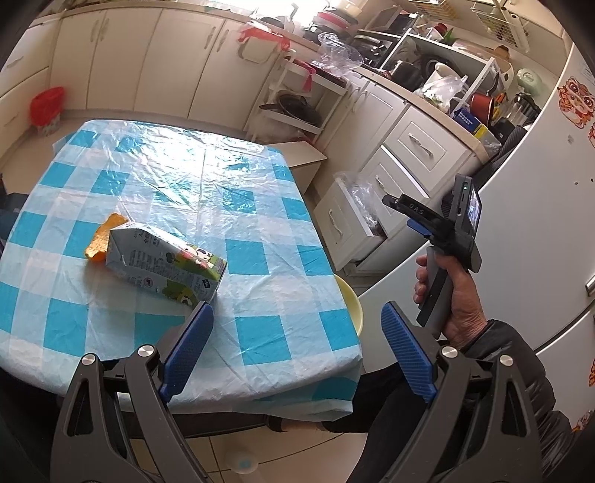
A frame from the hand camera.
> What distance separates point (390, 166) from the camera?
Approximately 80.5 centimeters
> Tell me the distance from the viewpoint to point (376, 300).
Approximately 64.5 centimeters
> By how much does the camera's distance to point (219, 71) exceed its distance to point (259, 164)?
Approximately 49.3 centimeters
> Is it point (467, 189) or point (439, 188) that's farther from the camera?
Point (439, 188)
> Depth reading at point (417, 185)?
Approximately 69.9 centimeters
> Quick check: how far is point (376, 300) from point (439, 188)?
Approximately 42.0 centimeters
